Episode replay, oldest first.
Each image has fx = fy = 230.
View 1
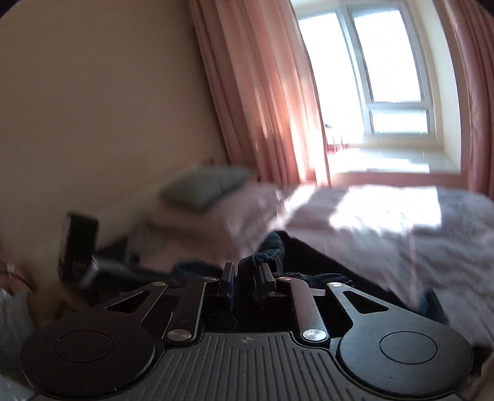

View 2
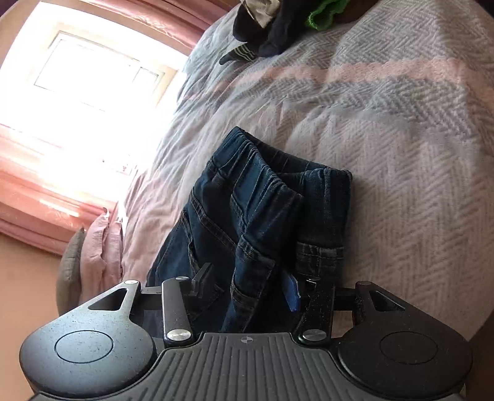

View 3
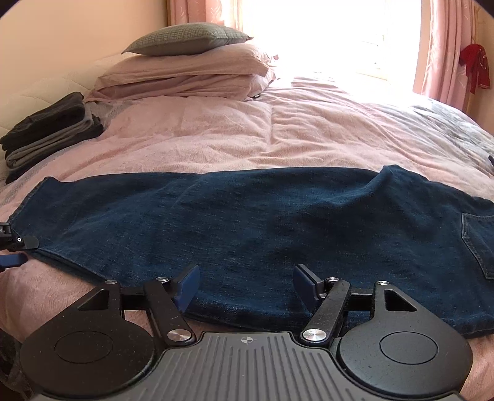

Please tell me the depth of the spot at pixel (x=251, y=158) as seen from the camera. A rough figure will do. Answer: The z-distance from the camera to the spot at pixel (x=251, y=158) is 0.3 metres.
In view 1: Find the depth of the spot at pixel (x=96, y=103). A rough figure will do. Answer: The camera is separated from the spot at pixel (x=96, y=103) by 1.1 metres.
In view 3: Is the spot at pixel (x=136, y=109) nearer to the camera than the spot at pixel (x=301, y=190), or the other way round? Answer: Comparing how far the spot at pixel (x=301, y=190) and the spot at pixel (x=136, y=109) are from the camera, the nearer is the spot at pixel (x=301, y=190).
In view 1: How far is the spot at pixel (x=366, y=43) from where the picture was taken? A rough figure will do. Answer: The camera is separated from the spot at pixel (x=366, y=43) by 1.5 metres.
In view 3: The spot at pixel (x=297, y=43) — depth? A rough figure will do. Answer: From the lens, the spot at pixel (x=297, y=43) is about 1.8 metres away.
